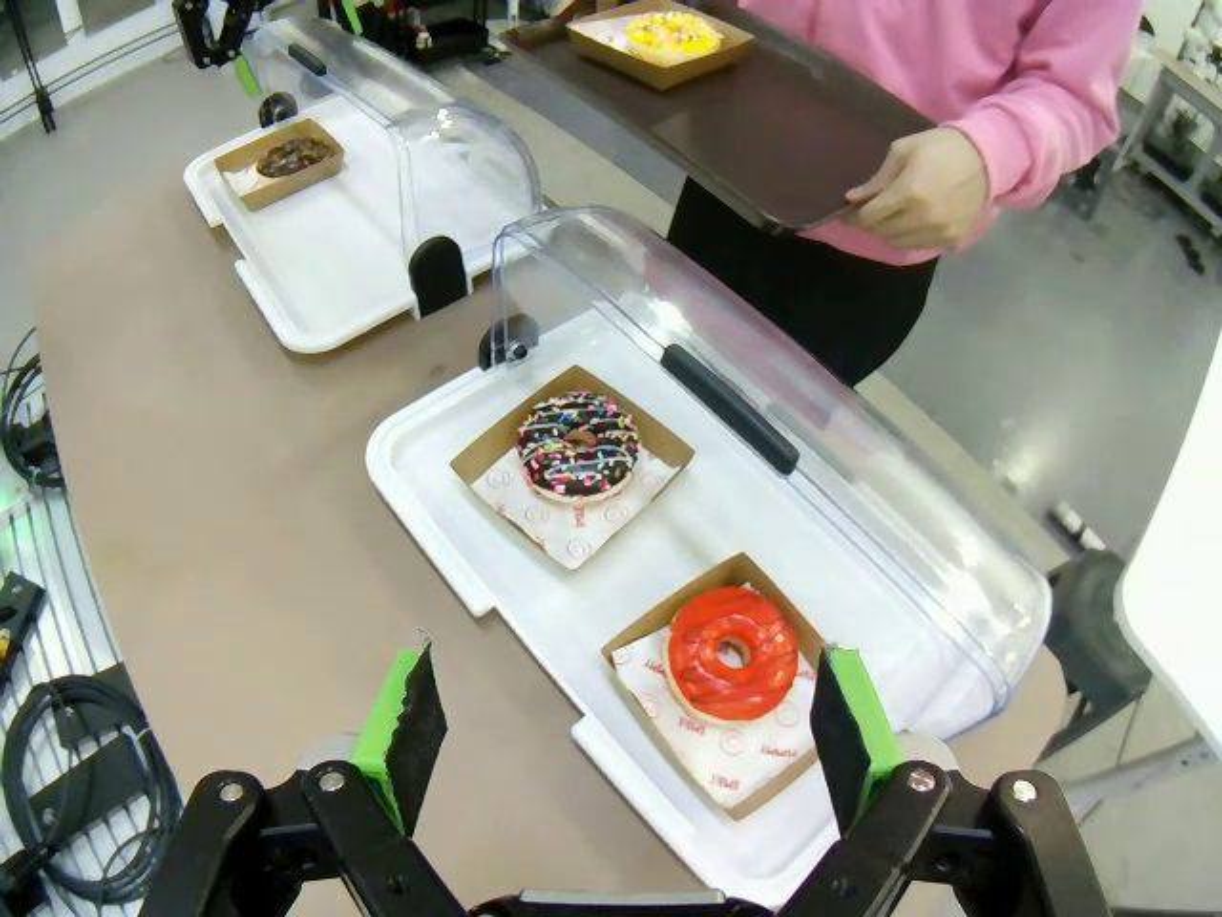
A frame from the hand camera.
Which has the larger depth value, the cardboard box seen at x=273, y=190 or the dark sprinkled donut seen at x=579, y=444? The cardboard box is farther.
the dark sprinkled donut seen at x=579, y=444 how wide Around 91 millimetres across.
How far off is the shallow brown card tray seen at x=778, y=132 from whoever took this picture? The shallow brown card tray seen at x=778, y=132 sits about 521 millimetres away.
